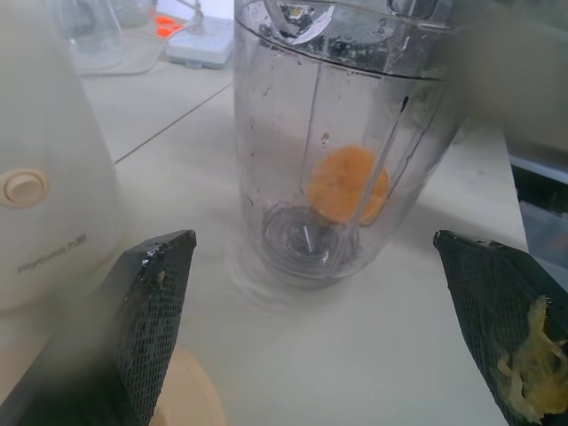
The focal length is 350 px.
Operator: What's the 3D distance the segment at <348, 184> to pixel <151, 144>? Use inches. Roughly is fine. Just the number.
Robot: 10
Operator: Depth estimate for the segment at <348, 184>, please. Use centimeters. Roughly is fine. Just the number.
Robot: 16
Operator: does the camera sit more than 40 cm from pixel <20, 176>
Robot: No
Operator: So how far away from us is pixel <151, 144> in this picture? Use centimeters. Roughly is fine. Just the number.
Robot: 34
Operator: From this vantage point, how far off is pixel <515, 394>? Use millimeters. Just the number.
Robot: 66
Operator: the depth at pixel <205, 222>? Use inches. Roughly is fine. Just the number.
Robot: 11
